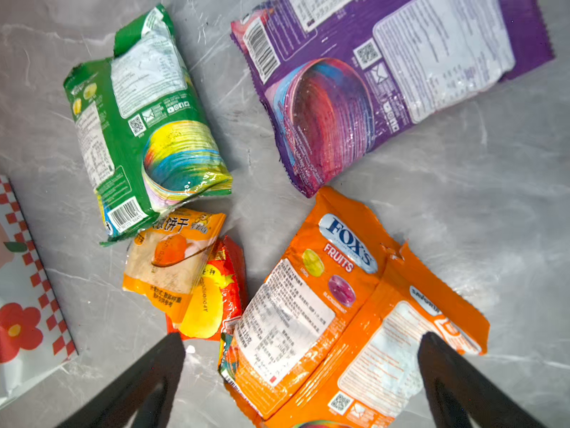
Starting a slow upward pan at the bottom of the picture, which would a viewer see before the other: the purple grape packet near (356, 67) or the green packet near (152, 159)?
a. the purple grape packet
b. the green packet
b. the green packet
Suppose the picture is drawn on a screen starting at its top row. Which shows up first, the green packet near (152, 159) or the purple grape packet near (356, 67)?
a. the green packet
b. the purple grape packet
b. the purple grape packet
Would the left-right distance between the green packet near (152, 159) and the purple grape packet near (356, 67) start shrinking if the green packet near (152, 159) rolled toward the right of the picture?
a. no
b. yes
b. yes
If the purple grape packet near (356, 67) stays put and the green packet near (152, 159) is nudged so they separate, which way is the green packet near (152, 159) nudged, right or left, as the camera sees it?
a. right
b. left
b. left
